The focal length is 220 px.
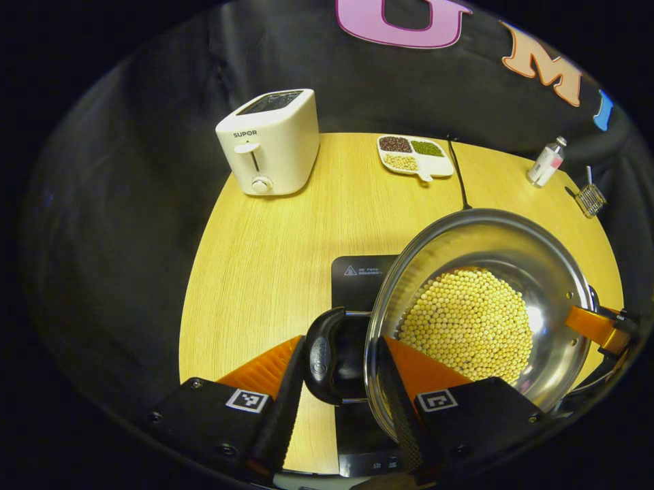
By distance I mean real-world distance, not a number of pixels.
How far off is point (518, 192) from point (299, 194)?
50.2 cm

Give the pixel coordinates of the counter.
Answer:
(261, 258)

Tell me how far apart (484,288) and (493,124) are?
20.72 inches

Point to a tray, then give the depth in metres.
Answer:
[415, 155], 0.402 metres

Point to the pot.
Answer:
[479, 306]

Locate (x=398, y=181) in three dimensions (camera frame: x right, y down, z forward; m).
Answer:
(0.133, -0.137, 0.377)

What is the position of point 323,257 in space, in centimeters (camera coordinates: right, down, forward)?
(-0.4, 2.0, 29.9)

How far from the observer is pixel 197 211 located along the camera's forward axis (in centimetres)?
38.5

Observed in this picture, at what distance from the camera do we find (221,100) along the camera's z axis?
0.386 metres

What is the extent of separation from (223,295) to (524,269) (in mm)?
382

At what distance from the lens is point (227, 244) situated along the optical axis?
32.2cm

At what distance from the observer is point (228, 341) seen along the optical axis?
0.239 metres

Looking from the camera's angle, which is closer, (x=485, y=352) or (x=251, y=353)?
(x=485, y=352)

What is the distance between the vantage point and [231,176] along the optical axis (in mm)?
418

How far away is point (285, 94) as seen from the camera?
33.7 cm

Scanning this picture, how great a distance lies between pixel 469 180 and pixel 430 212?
0.558 ft

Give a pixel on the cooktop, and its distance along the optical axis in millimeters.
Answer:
(357, 279), 229 millimeters

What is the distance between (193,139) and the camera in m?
0.344

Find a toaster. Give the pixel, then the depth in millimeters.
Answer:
[268, 141], 256 millimeters

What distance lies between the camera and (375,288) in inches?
8.76

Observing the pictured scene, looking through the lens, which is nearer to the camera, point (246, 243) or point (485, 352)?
point (485, 352)

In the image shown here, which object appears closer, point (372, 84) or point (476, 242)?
point (476, 242)
